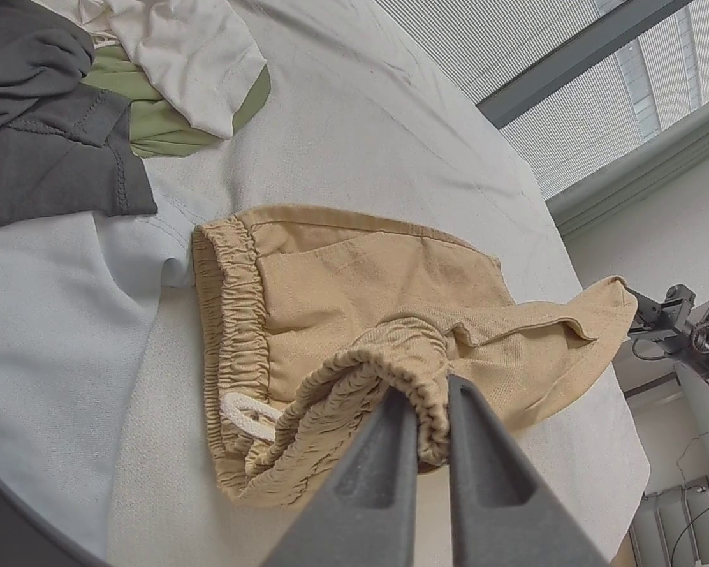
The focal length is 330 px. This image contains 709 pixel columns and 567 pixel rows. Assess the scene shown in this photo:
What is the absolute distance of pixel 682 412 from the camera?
1553mm

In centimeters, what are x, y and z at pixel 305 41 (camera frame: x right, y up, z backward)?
(-8.3, 32.5, -38.1)

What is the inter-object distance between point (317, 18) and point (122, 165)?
447 mm

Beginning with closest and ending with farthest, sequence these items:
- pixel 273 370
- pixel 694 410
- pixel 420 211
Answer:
pixel 273 370 < pixel 420 211 < pixel 694 410

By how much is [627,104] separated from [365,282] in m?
1.74

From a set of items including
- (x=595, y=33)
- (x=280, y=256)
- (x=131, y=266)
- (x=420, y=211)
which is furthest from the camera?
(x=595, y=33)

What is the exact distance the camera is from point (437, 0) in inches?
34.21

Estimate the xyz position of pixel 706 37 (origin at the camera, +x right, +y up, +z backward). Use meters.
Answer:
(1.604, 1.059, -0.668)

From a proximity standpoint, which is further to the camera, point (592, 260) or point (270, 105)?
point (592, 260)

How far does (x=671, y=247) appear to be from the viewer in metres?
1.33

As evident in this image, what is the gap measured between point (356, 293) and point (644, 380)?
103.38 inches

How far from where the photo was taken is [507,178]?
35.49 inches

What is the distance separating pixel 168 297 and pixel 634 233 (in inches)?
87.00

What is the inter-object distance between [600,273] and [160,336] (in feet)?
7.11

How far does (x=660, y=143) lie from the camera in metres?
1.10

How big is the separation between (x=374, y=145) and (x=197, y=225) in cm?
28.0

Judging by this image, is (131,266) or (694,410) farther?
(694,410)

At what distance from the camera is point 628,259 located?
1.52 m

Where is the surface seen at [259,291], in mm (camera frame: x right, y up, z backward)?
(-55, -5, -196)

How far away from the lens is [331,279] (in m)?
0.25

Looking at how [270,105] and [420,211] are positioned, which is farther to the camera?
[420,211]

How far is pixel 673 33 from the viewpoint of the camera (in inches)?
28.06

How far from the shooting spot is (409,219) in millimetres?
395
